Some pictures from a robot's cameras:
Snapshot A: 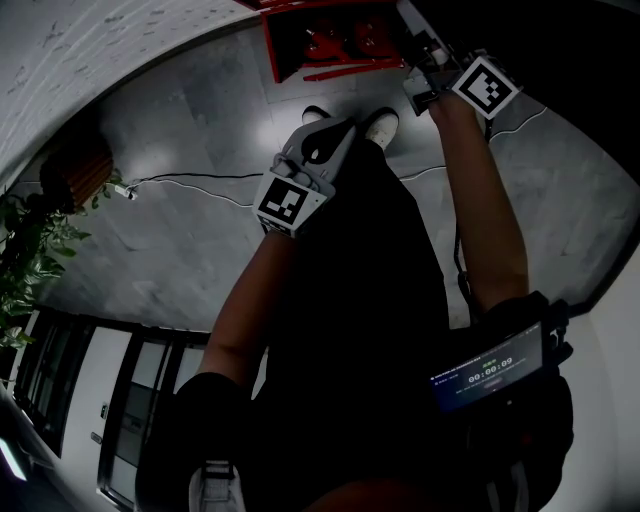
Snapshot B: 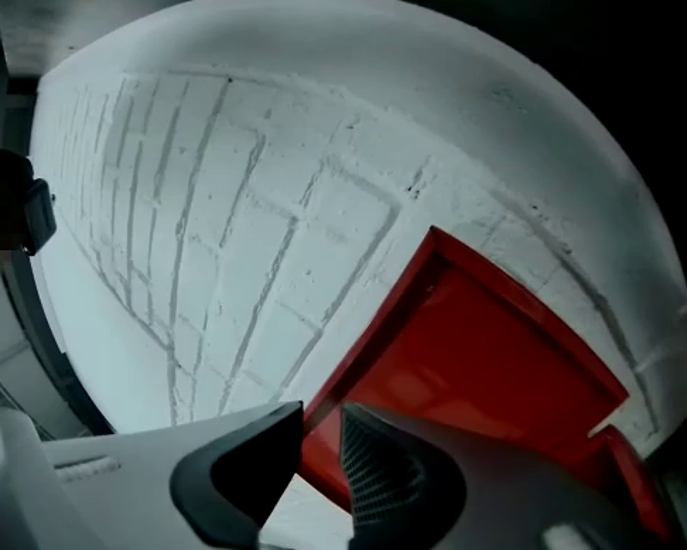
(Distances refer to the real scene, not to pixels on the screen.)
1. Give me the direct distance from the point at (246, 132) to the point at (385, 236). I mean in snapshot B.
It's about 0.143 metres.
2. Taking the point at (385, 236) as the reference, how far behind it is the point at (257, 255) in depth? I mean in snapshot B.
Roughly 0.030 metres farther from the camera.
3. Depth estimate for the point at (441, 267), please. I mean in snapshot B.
Somewhere near 0.151 metres.
